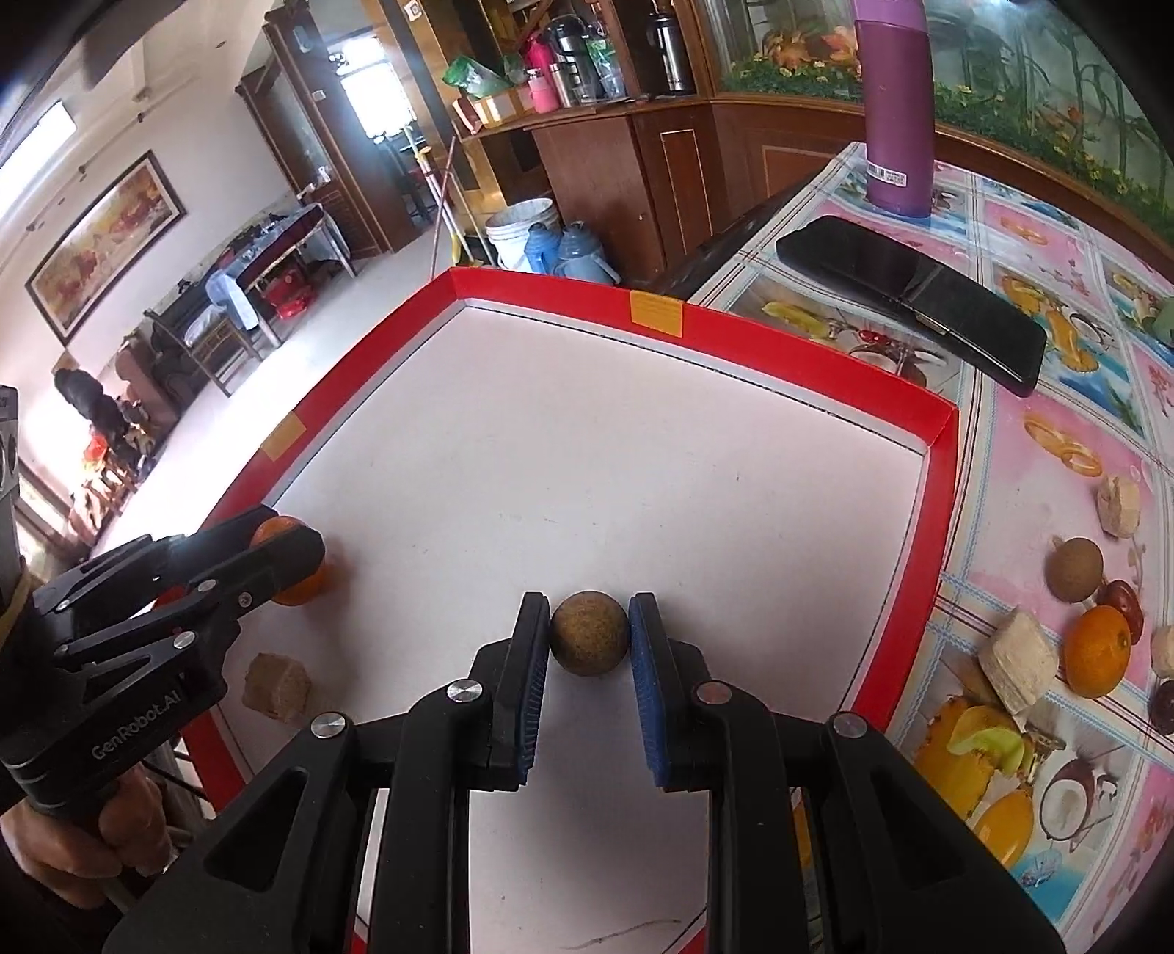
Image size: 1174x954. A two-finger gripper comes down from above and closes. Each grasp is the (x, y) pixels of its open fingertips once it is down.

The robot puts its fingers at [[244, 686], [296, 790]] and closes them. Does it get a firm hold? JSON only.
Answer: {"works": false, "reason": "slips"}

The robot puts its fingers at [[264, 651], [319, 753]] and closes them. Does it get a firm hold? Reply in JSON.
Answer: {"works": true}

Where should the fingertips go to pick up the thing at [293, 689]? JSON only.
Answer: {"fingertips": [[282, 636], [308, 756]]}

